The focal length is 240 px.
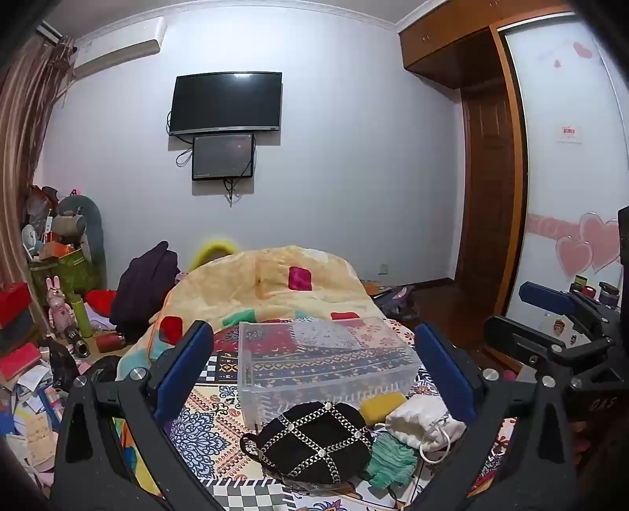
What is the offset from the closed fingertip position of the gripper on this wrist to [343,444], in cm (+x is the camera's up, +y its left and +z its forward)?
(-16.1, -2.9, 6.0)

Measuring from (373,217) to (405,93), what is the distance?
3.804ft

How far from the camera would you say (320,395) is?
263mm

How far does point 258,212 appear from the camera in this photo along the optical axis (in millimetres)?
1578

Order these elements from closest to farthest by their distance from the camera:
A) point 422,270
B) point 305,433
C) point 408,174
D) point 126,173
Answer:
point 305,433 < point 126,173 < point 408,174 < point 422,270

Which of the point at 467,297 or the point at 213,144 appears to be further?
the point at 467,297

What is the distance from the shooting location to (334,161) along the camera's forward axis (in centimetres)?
163.4

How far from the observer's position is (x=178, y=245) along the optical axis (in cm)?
146.8

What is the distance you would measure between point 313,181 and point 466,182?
4.992 feet

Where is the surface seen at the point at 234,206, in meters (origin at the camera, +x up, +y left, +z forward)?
(0.311, 0.533, 1.521)

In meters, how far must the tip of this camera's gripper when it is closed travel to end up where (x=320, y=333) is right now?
0.32

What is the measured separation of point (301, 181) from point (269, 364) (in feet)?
4.58

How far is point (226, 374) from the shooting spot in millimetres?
350

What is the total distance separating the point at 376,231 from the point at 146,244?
1.73m

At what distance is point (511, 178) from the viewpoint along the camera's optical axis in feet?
4.58

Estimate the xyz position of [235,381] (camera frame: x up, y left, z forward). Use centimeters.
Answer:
(-20.6, 12.8, 33.7)

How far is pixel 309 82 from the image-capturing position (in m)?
1.43

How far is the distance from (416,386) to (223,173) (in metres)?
1.46

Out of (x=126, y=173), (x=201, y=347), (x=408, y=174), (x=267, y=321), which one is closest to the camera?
(x=201, y=347)

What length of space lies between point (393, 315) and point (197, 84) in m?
2.04

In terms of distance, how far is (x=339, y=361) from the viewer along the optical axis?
41.4cm

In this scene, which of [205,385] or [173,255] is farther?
[173,255]

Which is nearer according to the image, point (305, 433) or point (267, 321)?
point (305, 433)

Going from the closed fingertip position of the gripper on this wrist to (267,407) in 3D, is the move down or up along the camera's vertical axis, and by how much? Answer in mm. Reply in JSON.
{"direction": "down", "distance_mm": 155}

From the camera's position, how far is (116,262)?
1.33 m

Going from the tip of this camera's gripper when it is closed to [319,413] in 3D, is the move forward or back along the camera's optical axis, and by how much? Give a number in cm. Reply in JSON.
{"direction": "forward", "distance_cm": 9.3}

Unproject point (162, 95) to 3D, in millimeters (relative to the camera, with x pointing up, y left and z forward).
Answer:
(1091, 1054, 1147)
